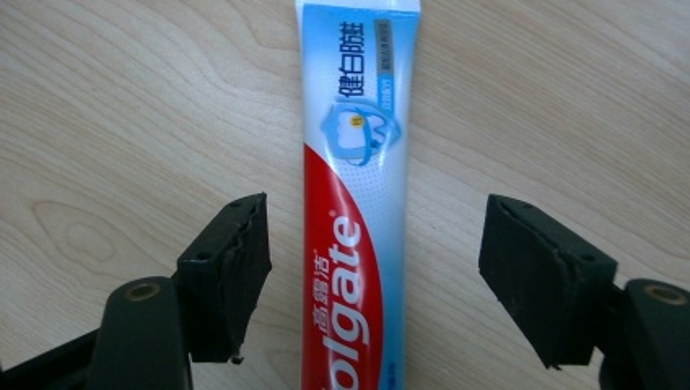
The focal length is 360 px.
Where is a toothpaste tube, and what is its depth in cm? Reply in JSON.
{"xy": [358, 33], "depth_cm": 15.5}
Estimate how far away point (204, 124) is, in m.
0.167
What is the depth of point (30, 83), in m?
0.170
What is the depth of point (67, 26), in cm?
17.5
